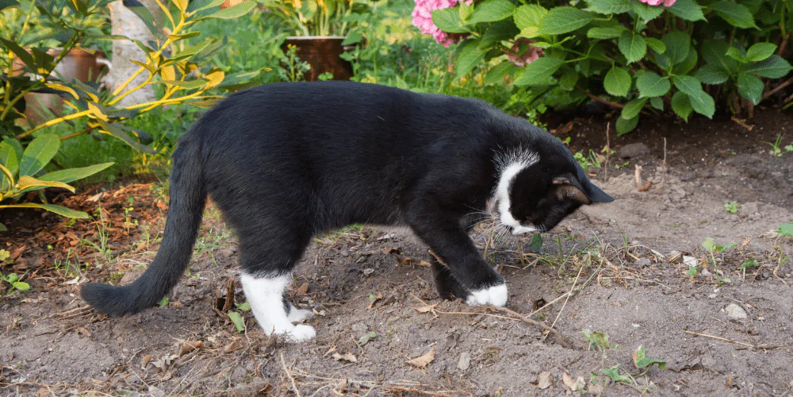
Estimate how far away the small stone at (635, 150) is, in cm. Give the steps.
Endpoints: (617, 153), (649, 148)
Actual span ~ 21.6 cm
Apparent span = sqrt((649 - 617)**2 + (153 - 148)**2) = 32 px
Focal length ~ 620 px
Distance from the camera = focal length * actual span / apparent span = 620 * 21.6 / 32 = 418.5 cm
